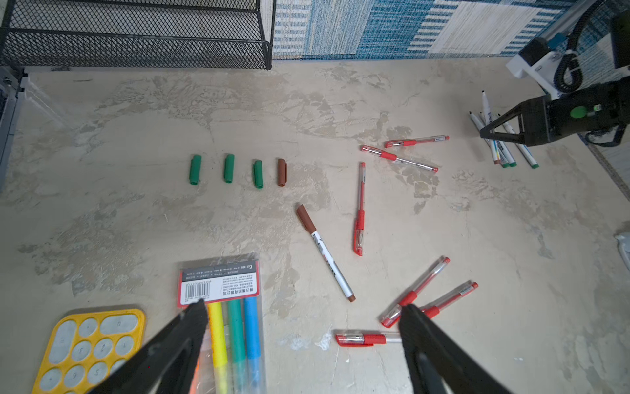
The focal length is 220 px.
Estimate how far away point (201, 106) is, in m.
0.37
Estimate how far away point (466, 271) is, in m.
0.34
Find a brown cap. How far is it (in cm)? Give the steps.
Location: (303, 214)
Edges: (298, 206), (312, 232)
Size in the image = sqrt((312 - 298)^2 + (232 - 206)^2) = 30 px
True size ≈ 4.1 cm
Depth = focal length * true size / size in the image = 220 * 4.1 / 30 = 30.1 cm
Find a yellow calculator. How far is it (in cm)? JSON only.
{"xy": [95, 341], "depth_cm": 22.9}
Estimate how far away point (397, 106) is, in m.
0.46
